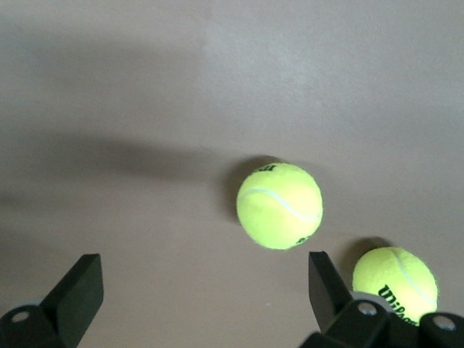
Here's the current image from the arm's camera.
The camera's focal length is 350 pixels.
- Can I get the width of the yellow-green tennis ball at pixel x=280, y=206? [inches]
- 2.6in
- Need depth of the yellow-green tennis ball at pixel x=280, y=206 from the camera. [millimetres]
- 251mm
